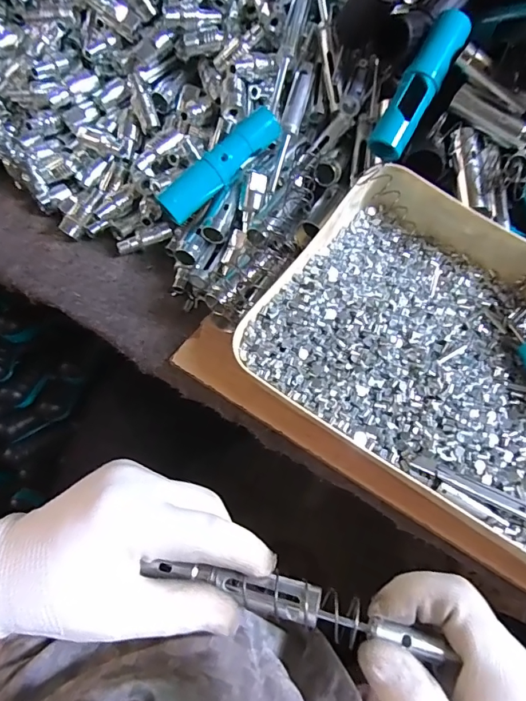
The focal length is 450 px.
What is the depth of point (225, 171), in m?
0.36
